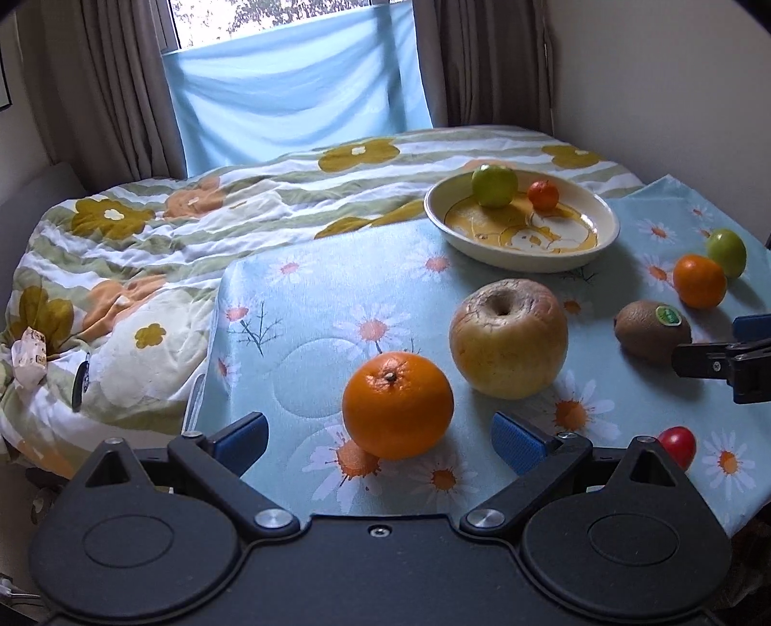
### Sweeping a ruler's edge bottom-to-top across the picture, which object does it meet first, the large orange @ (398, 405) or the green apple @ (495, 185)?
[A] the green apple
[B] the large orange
[B] the large orange

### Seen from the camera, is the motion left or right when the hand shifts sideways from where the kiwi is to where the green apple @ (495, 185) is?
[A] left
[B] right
[A] left

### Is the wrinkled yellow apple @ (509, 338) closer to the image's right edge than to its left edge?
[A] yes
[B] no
[A] yes

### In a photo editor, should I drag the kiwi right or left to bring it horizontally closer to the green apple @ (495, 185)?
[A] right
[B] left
[B] left

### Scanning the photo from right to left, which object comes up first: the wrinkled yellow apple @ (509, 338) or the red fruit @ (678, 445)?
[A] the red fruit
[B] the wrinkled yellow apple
[A] the red fruit

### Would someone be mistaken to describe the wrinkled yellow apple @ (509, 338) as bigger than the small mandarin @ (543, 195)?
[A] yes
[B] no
[B] no

